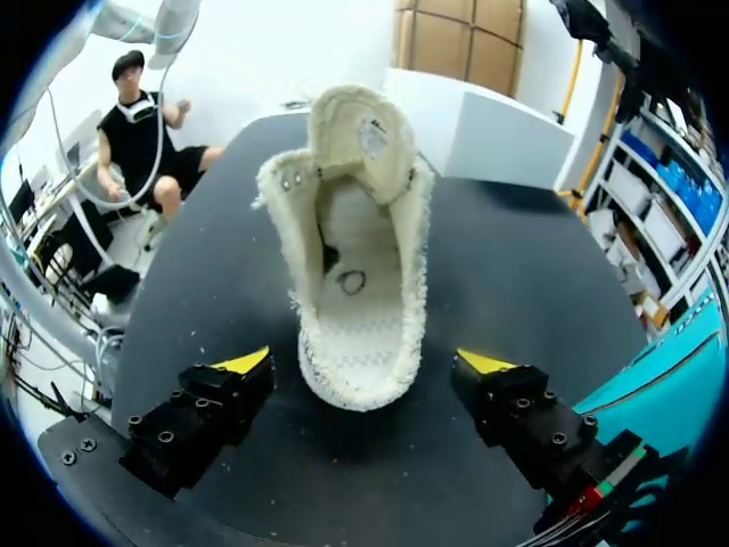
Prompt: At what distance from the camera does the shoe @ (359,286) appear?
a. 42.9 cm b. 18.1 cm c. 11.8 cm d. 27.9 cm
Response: b

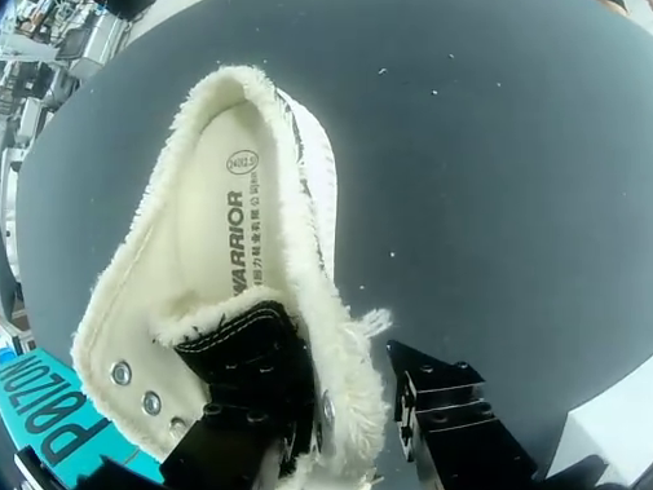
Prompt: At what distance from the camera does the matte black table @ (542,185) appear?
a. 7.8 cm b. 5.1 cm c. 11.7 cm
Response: c

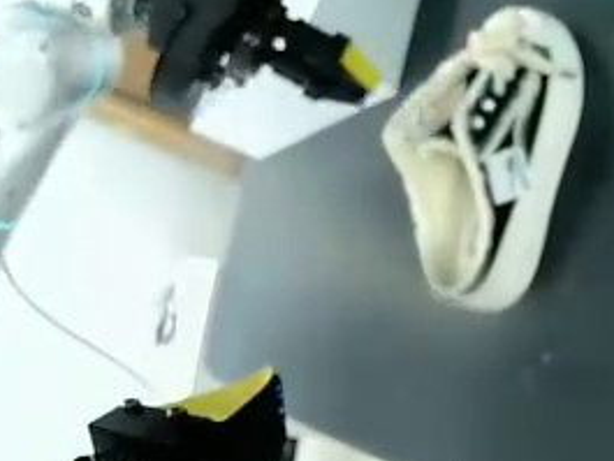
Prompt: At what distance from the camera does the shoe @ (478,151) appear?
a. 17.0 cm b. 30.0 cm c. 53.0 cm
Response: b

